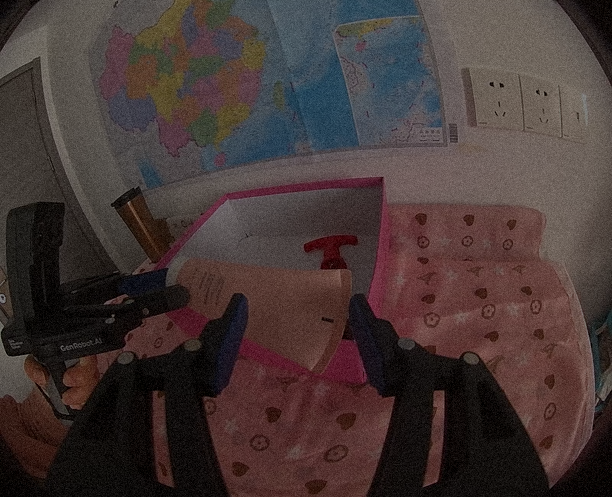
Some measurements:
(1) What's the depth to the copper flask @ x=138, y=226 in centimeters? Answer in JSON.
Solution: {"answer_cm": 47.1}
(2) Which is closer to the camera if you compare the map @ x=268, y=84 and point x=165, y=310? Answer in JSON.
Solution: {"answer": "point x=165, y=310"}
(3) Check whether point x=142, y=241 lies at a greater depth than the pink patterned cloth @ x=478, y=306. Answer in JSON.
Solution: {"answer": true}
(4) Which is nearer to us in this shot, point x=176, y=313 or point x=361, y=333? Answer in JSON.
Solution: {"answer": "point x=361, y=333"}
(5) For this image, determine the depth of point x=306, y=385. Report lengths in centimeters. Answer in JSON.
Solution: {"answer_cm": 21.5}
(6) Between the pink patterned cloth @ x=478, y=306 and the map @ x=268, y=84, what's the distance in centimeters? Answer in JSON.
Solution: {"answer_cm": 42.4}
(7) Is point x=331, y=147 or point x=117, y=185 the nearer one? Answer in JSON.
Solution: {"answer": "point x=331, y=147"}
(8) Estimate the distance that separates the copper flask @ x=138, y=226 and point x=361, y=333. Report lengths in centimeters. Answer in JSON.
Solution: {"answer_cm": 56.1}
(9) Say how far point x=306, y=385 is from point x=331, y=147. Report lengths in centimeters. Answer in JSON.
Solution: {"answer_cm": 32.1}
